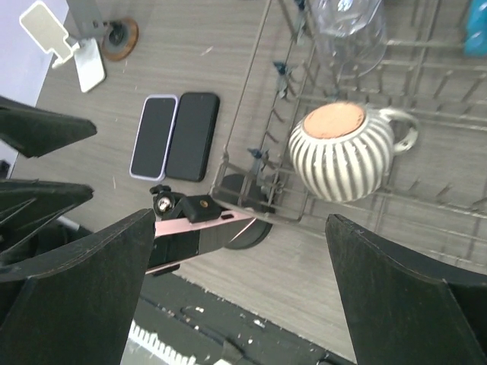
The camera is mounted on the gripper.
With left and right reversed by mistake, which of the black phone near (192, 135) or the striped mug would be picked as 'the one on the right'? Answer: The black phone.
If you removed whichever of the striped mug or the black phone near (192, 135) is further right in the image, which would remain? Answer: The black phone.
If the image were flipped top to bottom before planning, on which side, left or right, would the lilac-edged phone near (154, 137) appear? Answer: Left.
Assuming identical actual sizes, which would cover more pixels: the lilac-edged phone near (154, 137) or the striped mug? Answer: The striped mug.
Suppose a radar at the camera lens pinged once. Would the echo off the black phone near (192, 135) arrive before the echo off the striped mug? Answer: No.
